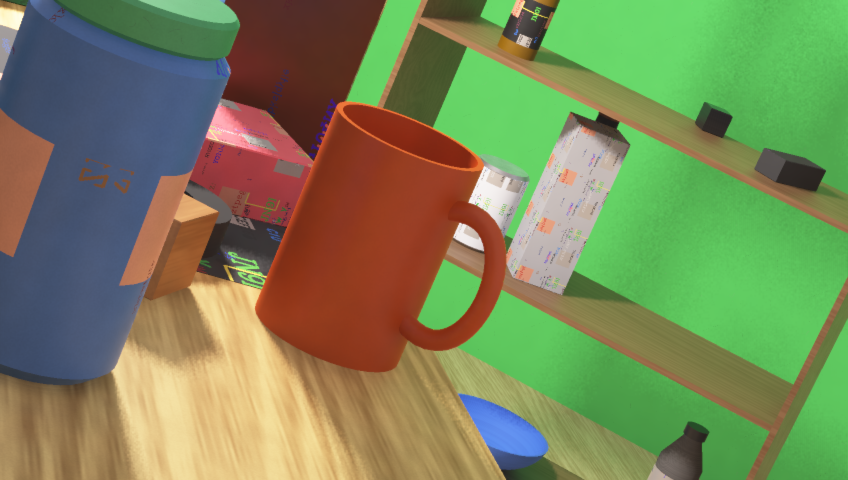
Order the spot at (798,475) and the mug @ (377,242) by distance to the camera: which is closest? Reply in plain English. Going with the mug @ (377,242).
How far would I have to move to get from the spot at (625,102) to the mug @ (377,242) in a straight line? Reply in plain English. Close to 4.9 ft.
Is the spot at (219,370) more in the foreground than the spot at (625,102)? Yep.
